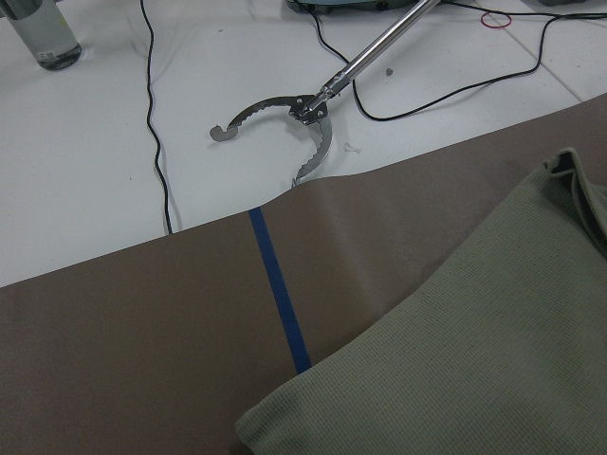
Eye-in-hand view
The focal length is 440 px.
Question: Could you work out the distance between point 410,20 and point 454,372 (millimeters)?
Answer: 465

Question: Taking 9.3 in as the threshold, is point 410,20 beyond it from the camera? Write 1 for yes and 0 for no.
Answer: 1

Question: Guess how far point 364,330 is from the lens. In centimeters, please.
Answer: 29.0

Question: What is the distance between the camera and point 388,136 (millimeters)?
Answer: 528

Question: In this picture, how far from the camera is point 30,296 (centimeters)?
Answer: 33.5

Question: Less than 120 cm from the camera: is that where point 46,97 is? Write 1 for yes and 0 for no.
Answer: 1

